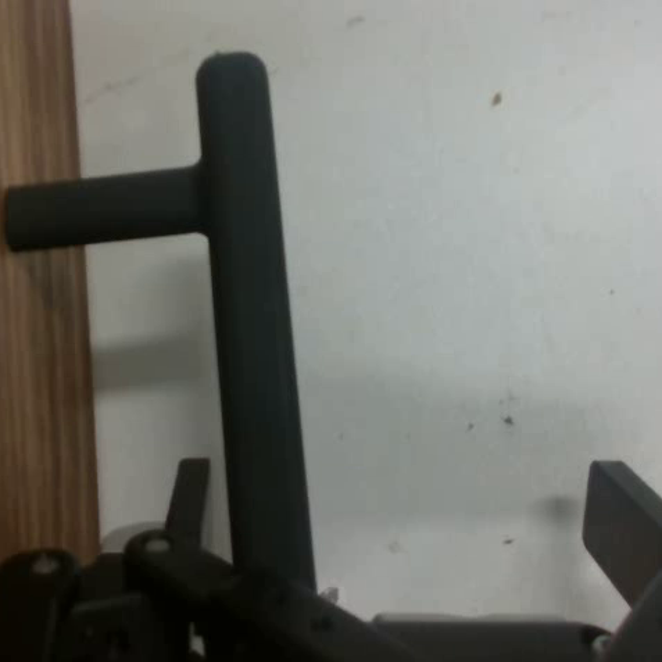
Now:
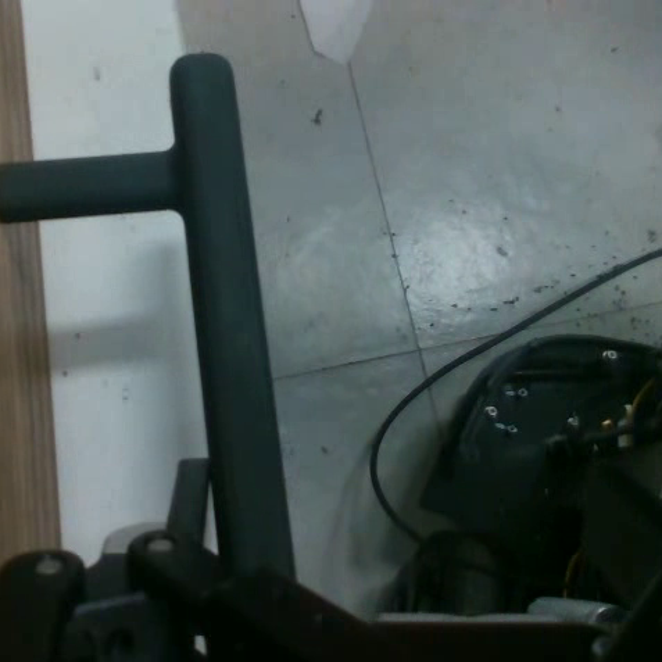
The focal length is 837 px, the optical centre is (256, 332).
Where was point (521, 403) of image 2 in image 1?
out of view
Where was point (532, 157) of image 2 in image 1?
out of view
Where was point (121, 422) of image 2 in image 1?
out of view
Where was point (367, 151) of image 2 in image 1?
out of view
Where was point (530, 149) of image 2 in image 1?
out of view
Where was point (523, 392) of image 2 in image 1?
out of view
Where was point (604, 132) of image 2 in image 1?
out of view
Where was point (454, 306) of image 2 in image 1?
out of view
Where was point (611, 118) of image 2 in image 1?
out of view
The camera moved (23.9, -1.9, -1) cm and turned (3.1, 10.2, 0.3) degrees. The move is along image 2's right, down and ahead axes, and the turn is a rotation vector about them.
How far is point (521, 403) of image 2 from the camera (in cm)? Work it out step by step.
Match in image 1: out of view, so can't triangulate
Estimated depth ~ 67.4 cm
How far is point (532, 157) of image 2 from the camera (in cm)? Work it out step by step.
Match in image 1: out of view, so can't triangulate
Estimated depth ~ 89.2 cm
